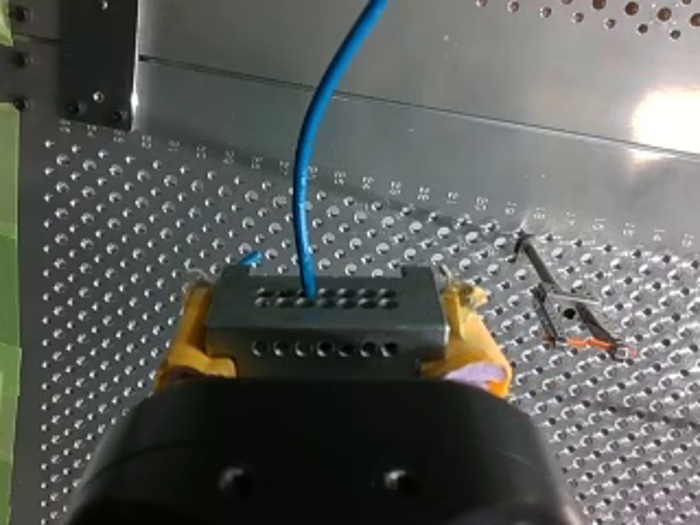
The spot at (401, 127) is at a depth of 0.471 metres.
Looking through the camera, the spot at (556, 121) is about 0.460 metres away.
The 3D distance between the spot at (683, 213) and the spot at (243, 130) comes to 0.316 metres.
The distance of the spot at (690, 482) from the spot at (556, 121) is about 0.313 metres.
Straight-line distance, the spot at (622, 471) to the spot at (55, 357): 0.484 metres.
